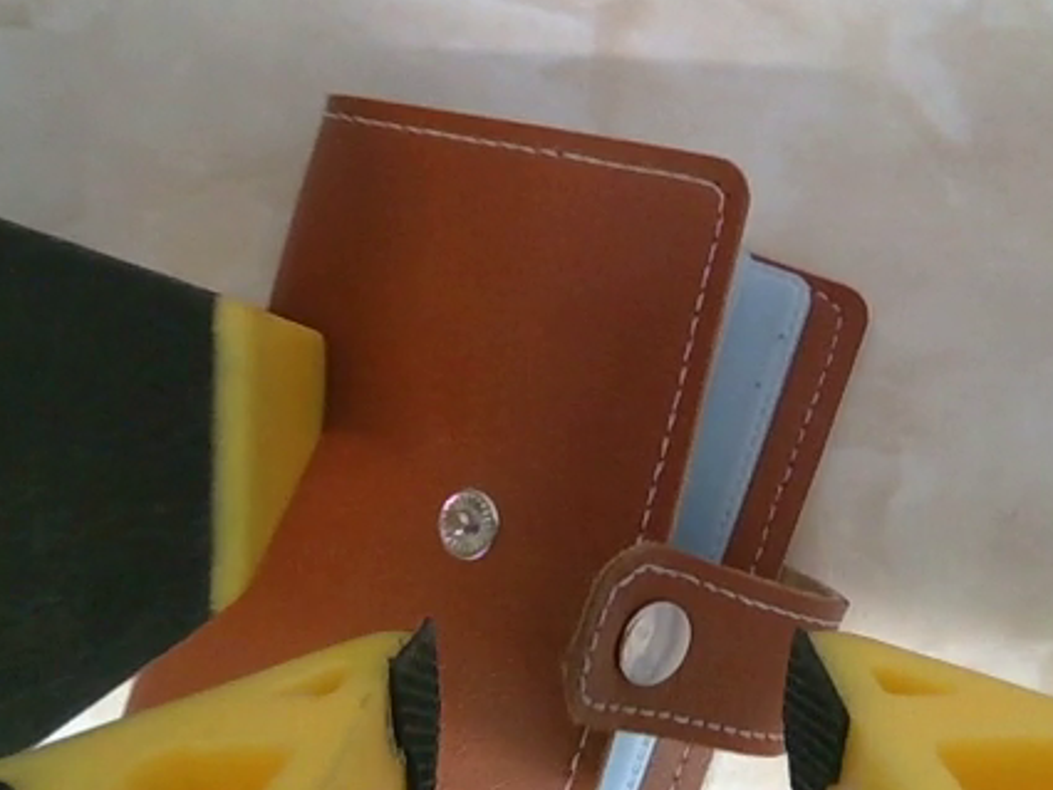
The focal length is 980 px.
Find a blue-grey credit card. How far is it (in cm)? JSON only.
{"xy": [734, 427], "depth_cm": 13.1}
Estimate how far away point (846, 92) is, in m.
0.146
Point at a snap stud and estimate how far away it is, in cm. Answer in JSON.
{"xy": [469, 516], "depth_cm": 12.5}
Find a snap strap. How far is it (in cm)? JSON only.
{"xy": [680, 650], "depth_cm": 11.8}
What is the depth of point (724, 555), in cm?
13.3
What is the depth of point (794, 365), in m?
0.134
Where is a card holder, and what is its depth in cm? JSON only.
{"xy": [509, 330], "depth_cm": 12.5}
